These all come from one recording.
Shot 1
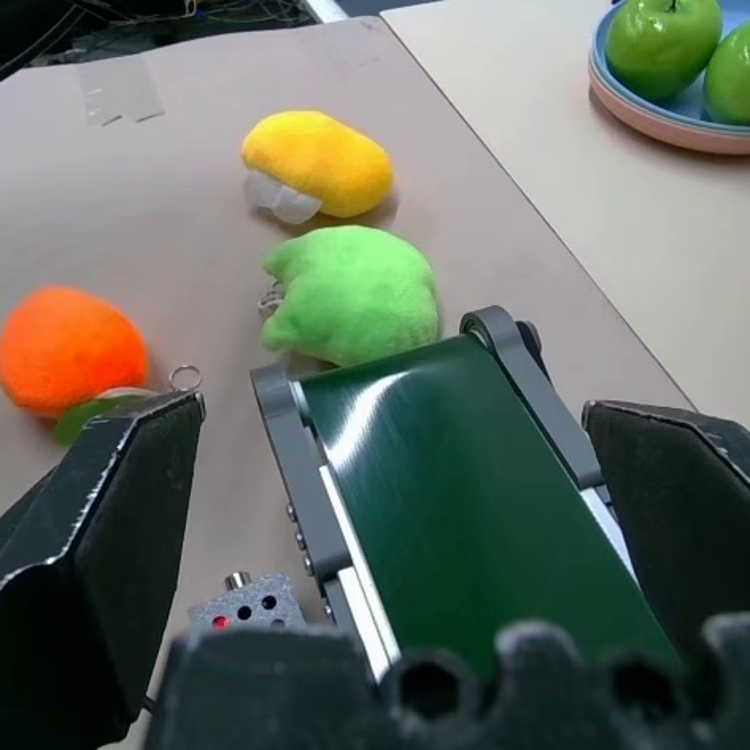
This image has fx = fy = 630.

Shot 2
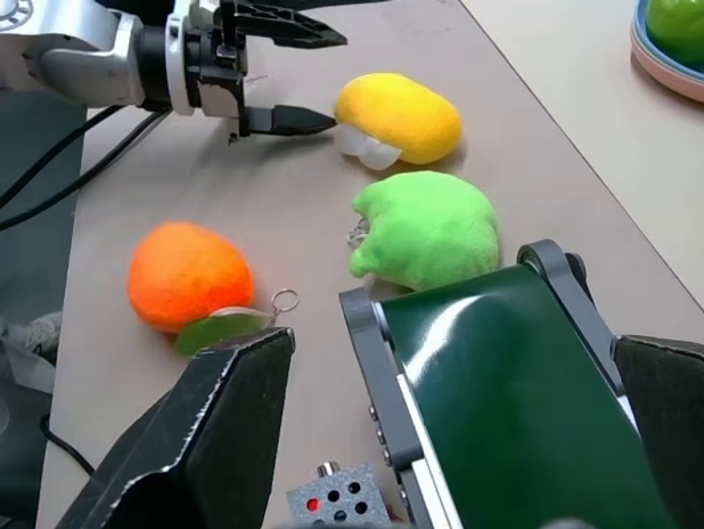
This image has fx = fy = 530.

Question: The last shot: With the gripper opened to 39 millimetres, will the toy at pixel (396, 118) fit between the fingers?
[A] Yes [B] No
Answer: [B]

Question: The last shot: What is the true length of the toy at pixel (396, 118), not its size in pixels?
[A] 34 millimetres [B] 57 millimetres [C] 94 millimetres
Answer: [C]

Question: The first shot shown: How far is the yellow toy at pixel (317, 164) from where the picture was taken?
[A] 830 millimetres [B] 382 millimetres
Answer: [B]

